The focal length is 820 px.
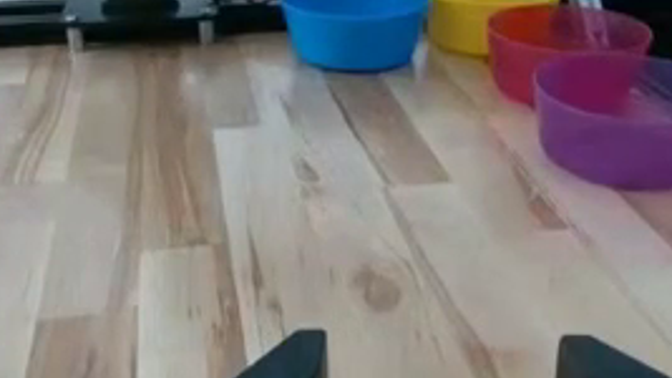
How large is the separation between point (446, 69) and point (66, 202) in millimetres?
325

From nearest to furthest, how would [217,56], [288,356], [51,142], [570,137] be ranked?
[288,356], [570,137], [51,142], [217,56]

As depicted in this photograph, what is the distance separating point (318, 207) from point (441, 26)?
29.4 centimetres

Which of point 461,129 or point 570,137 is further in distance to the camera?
point 461,129

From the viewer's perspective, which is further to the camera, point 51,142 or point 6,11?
point 6,11

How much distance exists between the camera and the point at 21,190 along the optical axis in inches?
18.82

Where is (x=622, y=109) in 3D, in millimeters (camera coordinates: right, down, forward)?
(193, -53, 544)

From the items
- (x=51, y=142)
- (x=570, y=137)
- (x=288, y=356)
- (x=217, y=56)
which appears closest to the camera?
(x=288, y=356)

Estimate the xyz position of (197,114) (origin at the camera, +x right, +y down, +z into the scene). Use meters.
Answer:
(-0.096, -0.051, 0.579)

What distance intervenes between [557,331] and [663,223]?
0.124 metres

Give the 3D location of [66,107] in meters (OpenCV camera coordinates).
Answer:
(-0.190, -0.057, 0.591)

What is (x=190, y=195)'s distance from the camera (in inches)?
18.49

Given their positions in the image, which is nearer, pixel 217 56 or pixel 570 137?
pixel 570 137

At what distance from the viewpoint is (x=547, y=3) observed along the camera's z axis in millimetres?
620

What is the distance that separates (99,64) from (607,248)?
1.451 ft

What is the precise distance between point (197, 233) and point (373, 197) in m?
0.101

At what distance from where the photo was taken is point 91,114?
1.905 feet

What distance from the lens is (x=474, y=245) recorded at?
0.417m

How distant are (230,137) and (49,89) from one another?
174 millimetres

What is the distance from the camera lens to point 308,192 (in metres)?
0.471

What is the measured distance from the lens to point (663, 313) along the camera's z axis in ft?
1.190

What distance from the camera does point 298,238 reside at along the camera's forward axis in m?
0.427

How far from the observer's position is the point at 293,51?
0.700 meters
